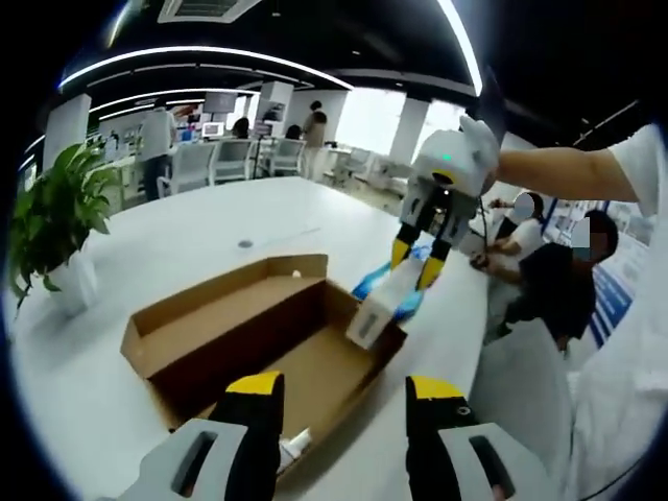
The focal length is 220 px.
> From the camera's point of view, is pixel column 343, row 354 more than 60 centimetres away? Yes or no?
No.
> Tell me the distance from the viewpoint to pixel column 177, row 279.
Roughly 36.9 centimetres.
> What's the camera's distance to pixel column 224, row 195?
Roughly 78.4 centimetres.
> Ranking pixel column 433, row 111 and pixel column 246, row 240 by distance from the camera, which comes out farther?
Pixel column 433, row 111.
> Say the depth of pixel column 280, row 186.
Roughly 101.2 centimetres.
> Taking depth into account, what's the distance between pixel column 433, row 111 and pixel column 177, row 279?
Roughly 523.0 centimetres.
> Tell me how far into the scene pixel column 327, row 189 sits, measured from the camera.
Roughly 112.6 centimetres.
